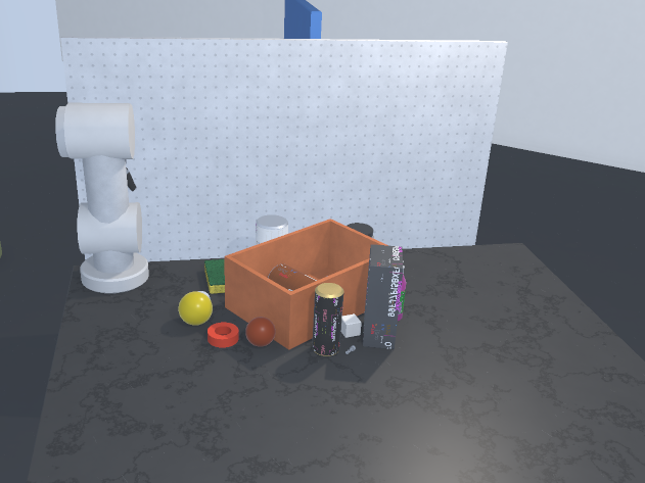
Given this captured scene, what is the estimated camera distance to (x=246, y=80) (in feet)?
5.849

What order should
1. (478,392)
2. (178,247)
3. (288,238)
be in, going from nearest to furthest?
(478,392) → (288,238) → (178,247)

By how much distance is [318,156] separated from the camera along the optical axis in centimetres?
191.3

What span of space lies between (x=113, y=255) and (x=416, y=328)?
2.132 feet

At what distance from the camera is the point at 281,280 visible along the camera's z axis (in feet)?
4.763

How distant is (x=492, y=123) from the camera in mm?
1977

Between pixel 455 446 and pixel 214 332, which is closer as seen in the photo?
pixel 455 446

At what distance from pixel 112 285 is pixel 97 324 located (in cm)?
11.9

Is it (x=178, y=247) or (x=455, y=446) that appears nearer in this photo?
(x=455, y=446)

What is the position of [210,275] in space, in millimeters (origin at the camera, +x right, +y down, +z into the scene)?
(-245, 73, 1539)

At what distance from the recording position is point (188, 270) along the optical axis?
5.282 feet

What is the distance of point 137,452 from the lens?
1080 millimetres

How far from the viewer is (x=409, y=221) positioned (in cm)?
206.0

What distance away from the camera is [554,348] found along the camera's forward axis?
1.396 m

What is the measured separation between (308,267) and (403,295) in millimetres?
261

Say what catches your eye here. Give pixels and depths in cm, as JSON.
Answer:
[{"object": "box", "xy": [382, 296], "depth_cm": 131.7}, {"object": "can", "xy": [327, 319], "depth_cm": 129.3}, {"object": "ball", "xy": [195, 308], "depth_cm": 136.8}]

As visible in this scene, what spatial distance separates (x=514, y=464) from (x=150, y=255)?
46.39 inches

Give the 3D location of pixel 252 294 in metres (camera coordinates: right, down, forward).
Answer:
(-0.136, 0.104, 1.384)
